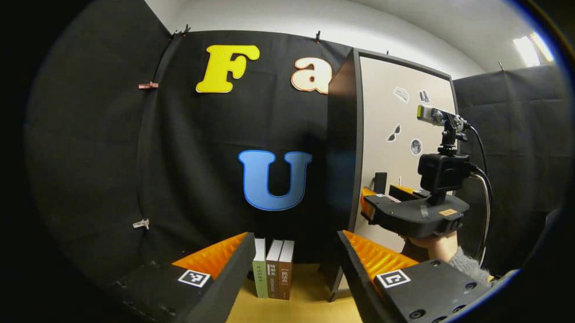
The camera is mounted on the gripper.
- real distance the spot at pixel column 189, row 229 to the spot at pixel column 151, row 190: 27.2 cm
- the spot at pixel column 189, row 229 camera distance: 75.0 cm
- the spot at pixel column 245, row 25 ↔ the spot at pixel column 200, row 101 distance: 58.2 cm
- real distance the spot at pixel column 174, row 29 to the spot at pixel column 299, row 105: 91.9 cm
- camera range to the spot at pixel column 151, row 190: 66.9 cm
